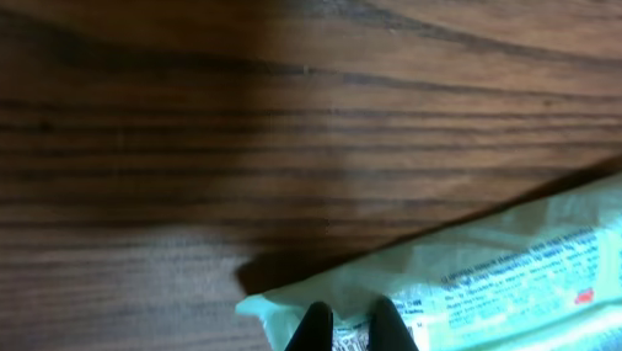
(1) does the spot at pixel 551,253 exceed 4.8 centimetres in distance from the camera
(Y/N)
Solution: Y.
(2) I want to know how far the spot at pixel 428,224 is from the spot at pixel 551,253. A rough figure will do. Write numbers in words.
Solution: Three centimetres.
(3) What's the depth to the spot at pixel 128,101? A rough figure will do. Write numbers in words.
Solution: Eight centimetres.
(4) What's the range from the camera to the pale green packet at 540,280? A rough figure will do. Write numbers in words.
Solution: Ten centimetres.
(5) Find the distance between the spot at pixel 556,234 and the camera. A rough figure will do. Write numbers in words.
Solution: Ten centimetres.
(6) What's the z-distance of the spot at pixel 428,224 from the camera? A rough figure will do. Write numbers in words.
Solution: Eleven centimetres.
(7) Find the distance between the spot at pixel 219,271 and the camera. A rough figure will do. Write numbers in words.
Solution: Ten centimetres.
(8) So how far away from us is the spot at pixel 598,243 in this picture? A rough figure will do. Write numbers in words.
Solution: Nine centimetres.
